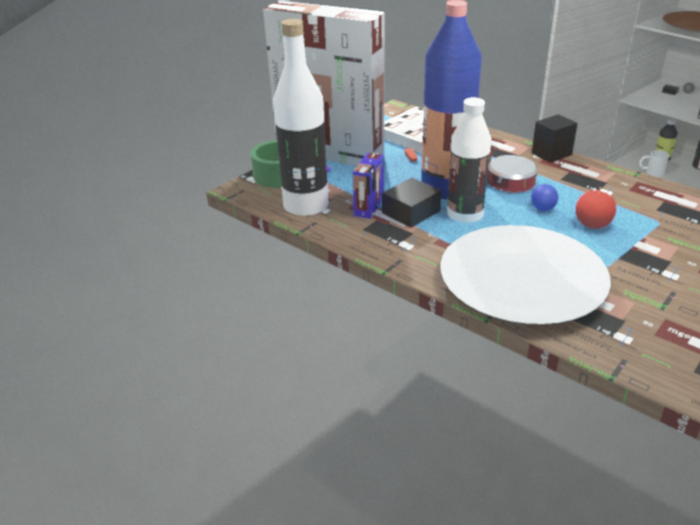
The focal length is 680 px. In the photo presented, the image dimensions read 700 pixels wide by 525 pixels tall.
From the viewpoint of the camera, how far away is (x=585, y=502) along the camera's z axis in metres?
1.459

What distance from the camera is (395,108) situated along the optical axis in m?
1.480

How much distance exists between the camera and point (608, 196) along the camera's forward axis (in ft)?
3.414

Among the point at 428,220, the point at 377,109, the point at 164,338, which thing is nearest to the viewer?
the point at 428,220

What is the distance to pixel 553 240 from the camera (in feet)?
3.329

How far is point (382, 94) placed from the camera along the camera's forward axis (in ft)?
3.973

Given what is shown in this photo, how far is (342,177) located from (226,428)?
0.763 m

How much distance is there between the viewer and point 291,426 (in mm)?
1665

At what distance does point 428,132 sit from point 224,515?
923mm

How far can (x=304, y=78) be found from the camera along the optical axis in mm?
1013

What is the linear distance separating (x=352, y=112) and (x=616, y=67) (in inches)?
64.05

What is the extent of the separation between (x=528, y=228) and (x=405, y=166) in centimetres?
30.5

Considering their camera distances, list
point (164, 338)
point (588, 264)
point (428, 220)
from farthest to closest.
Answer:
point (164, 338), point (428, 220), point (588, 264)

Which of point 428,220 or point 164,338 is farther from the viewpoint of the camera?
point 164,338

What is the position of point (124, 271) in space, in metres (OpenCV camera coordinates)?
(-0.724, 0.030, 2.216)

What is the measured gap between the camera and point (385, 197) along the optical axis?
109.7 centimetres

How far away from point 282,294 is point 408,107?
0.820 meters

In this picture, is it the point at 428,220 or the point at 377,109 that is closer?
the point at 428,220

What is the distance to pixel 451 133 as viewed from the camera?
108.5 cm

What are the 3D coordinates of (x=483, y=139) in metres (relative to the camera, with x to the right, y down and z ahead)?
(0.201, -0.185, 1.018)

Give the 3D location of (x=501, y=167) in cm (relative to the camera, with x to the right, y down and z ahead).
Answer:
(26.1, -16.3, 116.8)

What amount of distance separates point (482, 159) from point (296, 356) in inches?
39.13
